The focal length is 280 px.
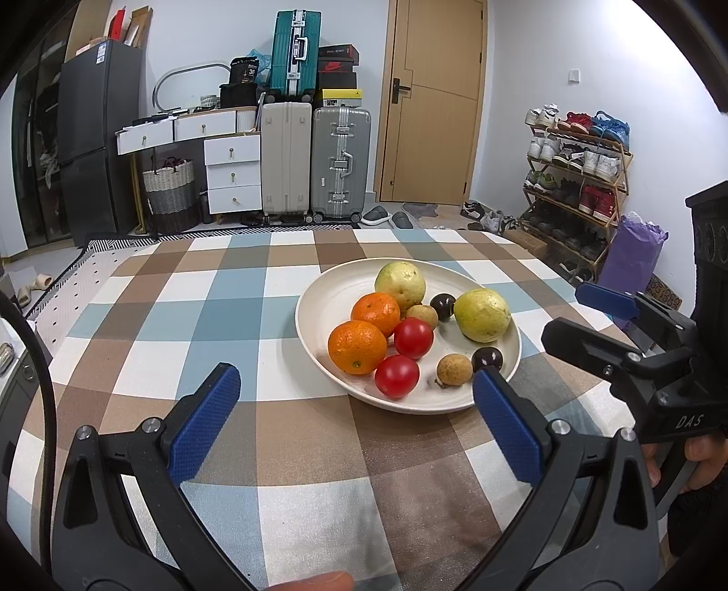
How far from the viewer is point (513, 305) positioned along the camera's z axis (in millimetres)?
336

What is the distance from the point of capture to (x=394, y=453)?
17.0 cm

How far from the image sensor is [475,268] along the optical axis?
0.419 meters

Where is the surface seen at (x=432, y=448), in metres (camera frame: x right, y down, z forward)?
(0.055, 0.118, 0.173)

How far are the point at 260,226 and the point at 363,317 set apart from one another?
178.3 cm

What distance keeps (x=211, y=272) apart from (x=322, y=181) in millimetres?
1532

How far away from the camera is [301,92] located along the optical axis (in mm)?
1471

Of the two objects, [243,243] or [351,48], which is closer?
[243,243]

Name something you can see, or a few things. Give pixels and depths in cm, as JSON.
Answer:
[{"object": "shoe rack", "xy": [578, 181], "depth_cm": 129.1}, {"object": "cream plate", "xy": [328, 296], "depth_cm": 30.2}]

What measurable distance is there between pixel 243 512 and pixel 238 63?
2077 millimetres

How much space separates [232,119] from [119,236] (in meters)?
1.268

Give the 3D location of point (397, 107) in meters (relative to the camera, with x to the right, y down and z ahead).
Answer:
(0.346, -1.496, 1.997)

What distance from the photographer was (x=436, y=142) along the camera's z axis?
7.275 feet

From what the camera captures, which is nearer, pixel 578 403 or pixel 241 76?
pixel 578 403

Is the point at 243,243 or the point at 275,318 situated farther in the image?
the point at 243,243

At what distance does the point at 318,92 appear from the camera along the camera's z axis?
5.011ft

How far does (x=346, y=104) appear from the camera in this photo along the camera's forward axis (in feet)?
5.178

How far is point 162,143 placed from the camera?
138.1cm
